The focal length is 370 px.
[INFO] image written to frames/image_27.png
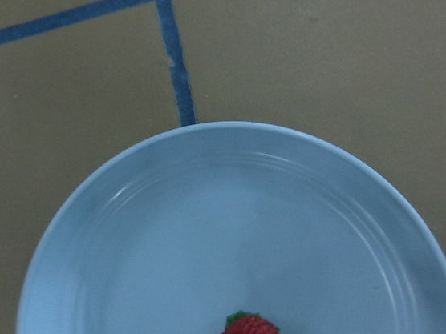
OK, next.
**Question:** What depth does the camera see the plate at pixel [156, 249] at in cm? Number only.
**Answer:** 19.1

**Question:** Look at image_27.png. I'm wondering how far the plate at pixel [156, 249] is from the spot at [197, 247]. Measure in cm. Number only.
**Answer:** 2.1

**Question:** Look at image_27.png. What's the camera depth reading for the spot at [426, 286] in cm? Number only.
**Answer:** 17.1

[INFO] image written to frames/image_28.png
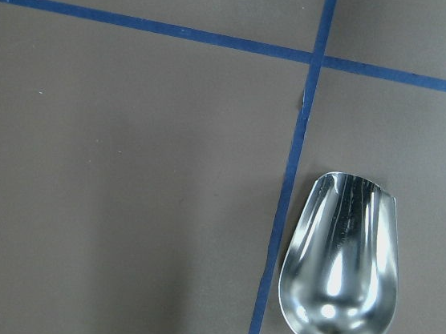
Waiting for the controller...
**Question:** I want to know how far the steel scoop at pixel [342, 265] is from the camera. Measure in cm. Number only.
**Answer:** 32.3

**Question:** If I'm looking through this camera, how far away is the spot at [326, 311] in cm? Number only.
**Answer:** 32.1

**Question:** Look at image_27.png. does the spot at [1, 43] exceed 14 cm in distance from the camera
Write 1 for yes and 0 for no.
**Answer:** 1

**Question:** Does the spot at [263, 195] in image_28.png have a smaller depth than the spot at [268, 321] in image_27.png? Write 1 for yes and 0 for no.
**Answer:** 0

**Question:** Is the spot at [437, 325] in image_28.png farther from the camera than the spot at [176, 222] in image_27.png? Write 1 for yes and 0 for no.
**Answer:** 1

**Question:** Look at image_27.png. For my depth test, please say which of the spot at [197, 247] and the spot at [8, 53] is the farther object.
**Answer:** spot at [8, 53]

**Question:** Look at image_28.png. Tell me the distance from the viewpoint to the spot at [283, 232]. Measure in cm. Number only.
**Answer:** 34.3

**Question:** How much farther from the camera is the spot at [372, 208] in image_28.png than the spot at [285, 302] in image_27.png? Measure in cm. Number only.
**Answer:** 14.3

